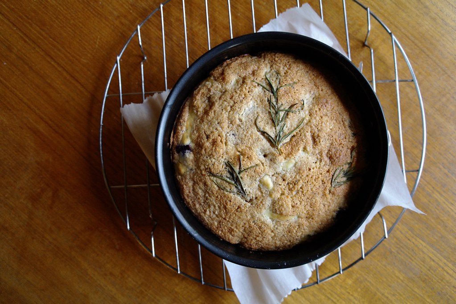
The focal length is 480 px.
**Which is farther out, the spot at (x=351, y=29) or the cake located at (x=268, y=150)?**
The spot at (x=351, y=29).

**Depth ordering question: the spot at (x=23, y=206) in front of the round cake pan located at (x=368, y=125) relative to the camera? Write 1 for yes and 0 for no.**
0

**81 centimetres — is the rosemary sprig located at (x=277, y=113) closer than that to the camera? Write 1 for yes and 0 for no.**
1

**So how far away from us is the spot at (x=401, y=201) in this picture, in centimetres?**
48.4 centimetres.

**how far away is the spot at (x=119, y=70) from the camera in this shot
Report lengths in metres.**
0.536 metres.

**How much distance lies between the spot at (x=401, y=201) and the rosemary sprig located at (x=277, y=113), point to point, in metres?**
0.169 metres.

